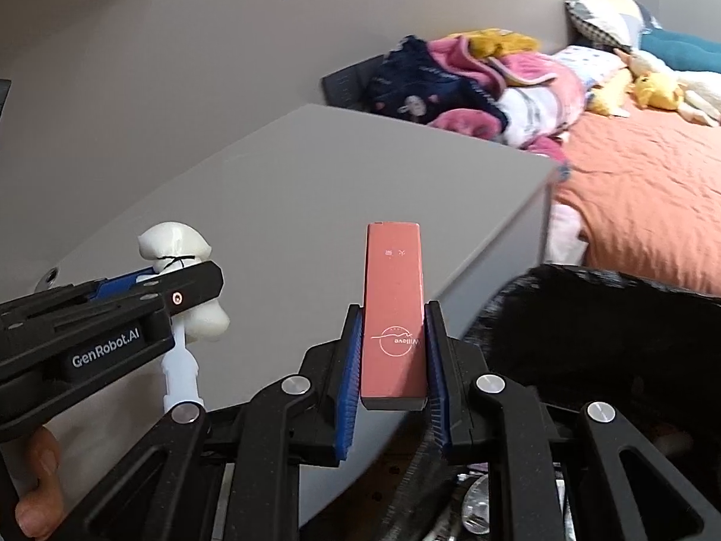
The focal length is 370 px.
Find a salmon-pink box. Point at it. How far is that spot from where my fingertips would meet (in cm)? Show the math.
Where the fingertips would meet: at (397, 326), depth ~ 12.9 cm
Salmon-pink box: at (394, 338), depth ~ 10.7 cm
Forward = object depth - fingertip depth = 10.7 - 12.9 = -2.2 cm
Right of the fingertips ~ -0.1 cm
Down from the fingertips ~ -0.3 cm
Total distance = sqrt(forward**2 + right**2 + down**2) = sqrt((-2.2)**2 + (-0.1)**2 + (-0.3)**2) = 2.2 cm
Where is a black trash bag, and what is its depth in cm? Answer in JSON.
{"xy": [678, 359], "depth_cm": 32.3}
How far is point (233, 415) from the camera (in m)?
0.07
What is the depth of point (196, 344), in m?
0.26
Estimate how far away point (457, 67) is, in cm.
65.0
